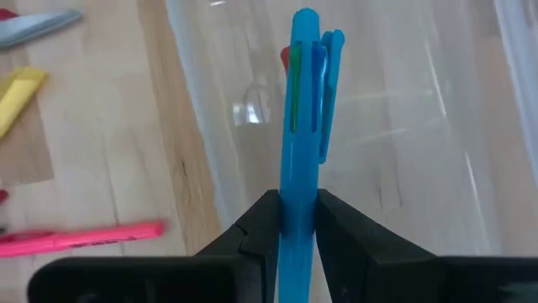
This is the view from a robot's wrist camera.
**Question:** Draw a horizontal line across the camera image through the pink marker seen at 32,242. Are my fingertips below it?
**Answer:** no

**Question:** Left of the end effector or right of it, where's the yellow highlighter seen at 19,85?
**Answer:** left

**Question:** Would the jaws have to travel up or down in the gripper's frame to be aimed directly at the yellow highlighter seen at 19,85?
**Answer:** up

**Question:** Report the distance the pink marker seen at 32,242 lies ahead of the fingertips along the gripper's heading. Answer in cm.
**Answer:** 5.4

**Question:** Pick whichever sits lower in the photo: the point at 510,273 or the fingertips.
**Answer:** the point at 510,273

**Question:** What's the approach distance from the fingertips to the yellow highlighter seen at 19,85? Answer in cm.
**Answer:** 8.3

